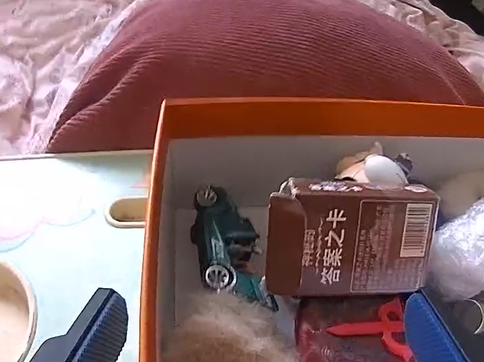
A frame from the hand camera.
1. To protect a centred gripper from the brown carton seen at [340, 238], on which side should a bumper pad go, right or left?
right
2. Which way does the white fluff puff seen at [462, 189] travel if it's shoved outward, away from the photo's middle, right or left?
right
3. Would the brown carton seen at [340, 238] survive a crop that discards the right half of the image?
no
